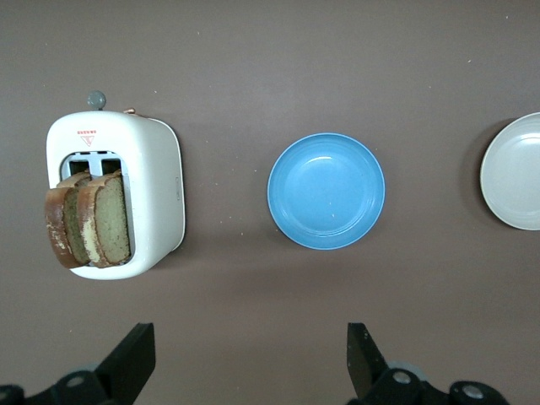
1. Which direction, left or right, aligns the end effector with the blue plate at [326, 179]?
right
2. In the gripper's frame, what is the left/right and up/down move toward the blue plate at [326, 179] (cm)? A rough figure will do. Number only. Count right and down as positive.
10, -7
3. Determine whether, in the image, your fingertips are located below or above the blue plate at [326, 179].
below
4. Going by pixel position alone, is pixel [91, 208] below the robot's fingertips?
no
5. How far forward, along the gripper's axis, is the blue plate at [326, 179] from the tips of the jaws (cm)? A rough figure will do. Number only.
41
